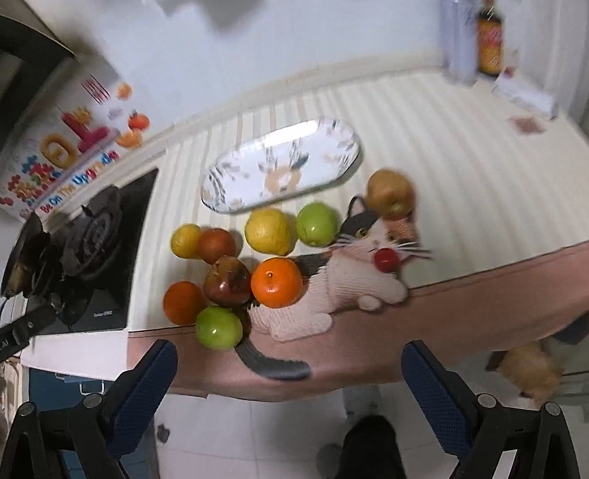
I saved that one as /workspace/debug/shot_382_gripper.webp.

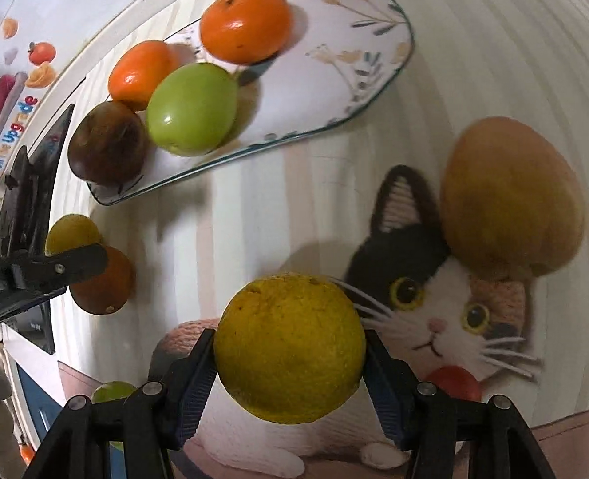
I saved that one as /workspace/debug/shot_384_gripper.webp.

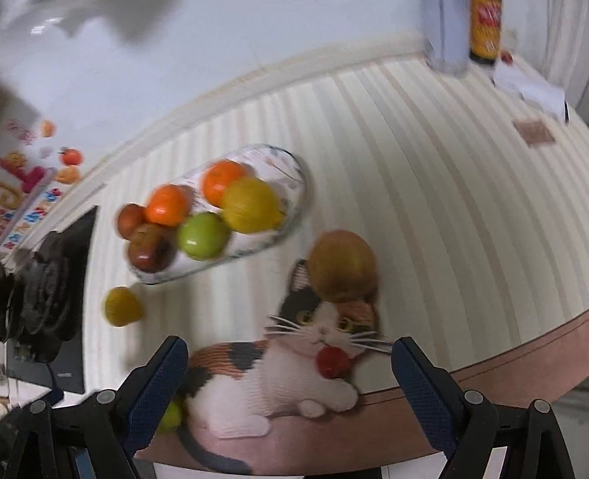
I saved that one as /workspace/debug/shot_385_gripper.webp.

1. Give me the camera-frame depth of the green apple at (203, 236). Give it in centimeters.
29.6
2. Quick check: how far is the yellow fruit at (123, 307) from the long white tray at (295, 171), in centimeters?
29.0
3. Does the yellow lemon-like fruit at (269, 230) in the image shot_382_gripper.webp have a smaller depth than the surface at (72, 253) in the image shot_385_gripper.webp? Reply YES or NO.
YES
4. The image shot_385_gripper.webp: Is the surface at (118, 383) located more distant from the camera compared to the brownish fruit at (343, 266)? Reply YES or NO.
YES
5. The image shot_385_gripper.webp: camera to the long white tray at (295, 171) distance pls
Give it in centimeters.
32.3
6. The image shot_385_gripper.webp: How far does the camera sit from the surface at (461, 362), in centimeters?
21.0
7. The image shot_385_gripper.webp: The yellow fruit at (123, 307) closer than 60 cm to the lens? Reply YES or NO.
YES
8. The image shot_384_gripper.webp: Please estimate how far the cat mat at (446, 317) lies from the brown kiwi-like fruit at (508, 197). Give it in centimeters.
7.2
